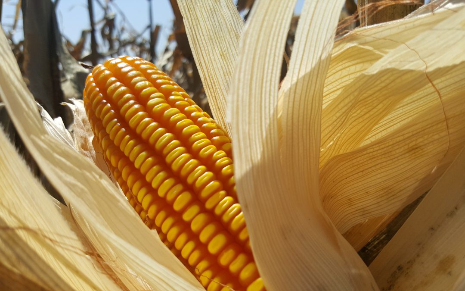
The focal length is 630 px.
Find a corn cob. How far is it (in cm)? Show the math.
Position in the image: (173, 170)
Edge pixels: (108, 60), (245, 289)
Size in the image = √((245 - 108)² + (289 - 60)²) = 267 px
Physical size ≈ 11.5 cm
Distance = focal length · physical size / size in the image = 630 · 11.5 / 267 = 27.1 cm
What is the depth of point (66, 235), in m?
0.236
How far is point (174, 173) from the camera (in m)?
0.266
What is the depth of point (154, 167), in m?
0.269
